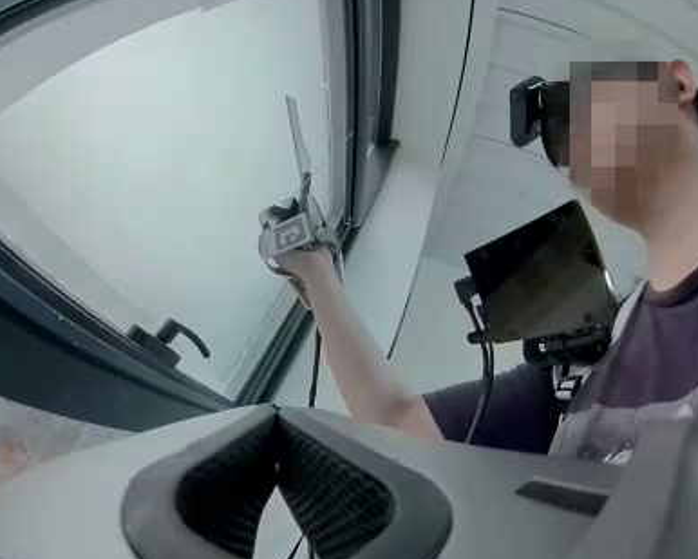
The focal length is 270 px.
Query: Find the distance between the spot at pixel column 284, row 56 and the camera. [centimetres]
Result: Depth: 43.8 cm.
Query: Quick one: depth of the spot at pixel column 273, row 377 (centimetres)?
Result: The spot at pixel column 273, row 377 sits about 72.0 cm away.
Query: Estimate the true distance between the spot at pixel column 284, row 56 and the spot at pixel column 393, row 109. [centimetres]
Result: That's roughly 98.1 cm.
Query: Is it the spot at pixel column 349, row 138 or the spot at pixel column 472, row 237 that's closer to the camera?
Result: Looks like the spot at pixel column 349, row 138.
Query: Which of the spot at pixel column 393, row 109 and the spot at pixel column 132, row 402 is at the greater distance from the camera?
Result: The spot at pixel column 393, row 109 sits farther back.
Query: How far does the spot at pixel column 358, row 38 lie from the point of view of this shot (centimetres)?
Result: Estimated at 51.4 cm.
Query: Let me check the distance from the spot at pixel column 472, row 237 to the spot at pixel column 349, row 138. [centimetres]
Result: 166.1 cm
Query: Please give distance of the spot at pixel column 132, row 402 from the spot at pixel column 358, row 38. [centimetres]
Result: About 81.2 cm apart.
